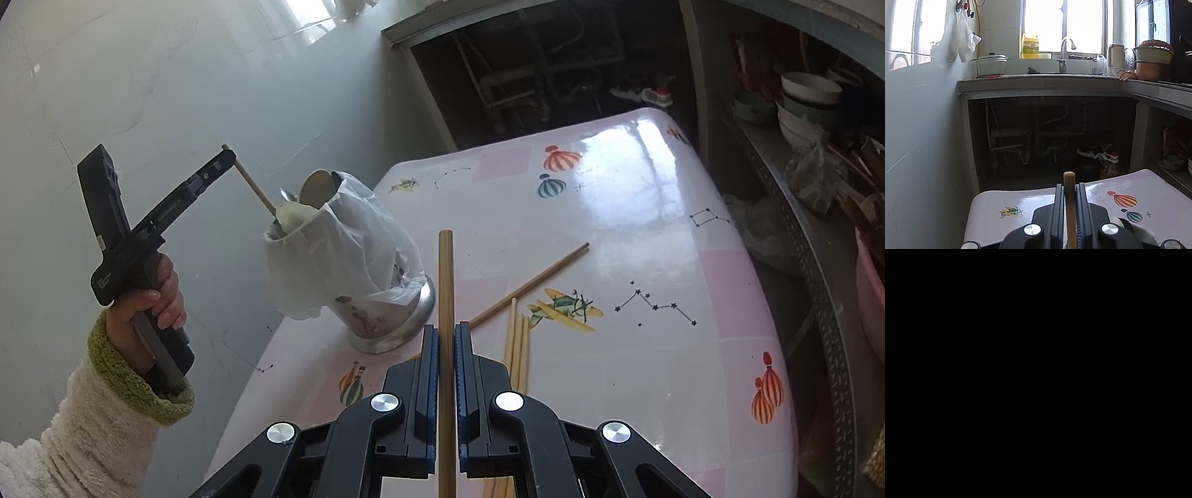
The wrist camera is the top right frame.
Ranking pixel (x=1136, y=214) and pixel (x=1165, y=236) by depth, the farther comes out as pixel (x=1136, y=214).
Looking at the wooden chopstick @ (x=1070, y=217) and pixel (x=1087, y=47), the one further back is pixel (x=1087, y=47).
The wooden chopstick @ (x=1070, y=217) and pixel (x=1074, y=164) are 4 feet apart.
Pixel (x=1007, y=65) lies at roughly 5 feet from the camera.
Between pixel (x=1109, y=88) and pixel (x=1074, y=164), the more distant from the lens is pixel (x=1074, y=164).
In camera coordinates, pixel (x=1008, y=47) has a depth of 5 feet.
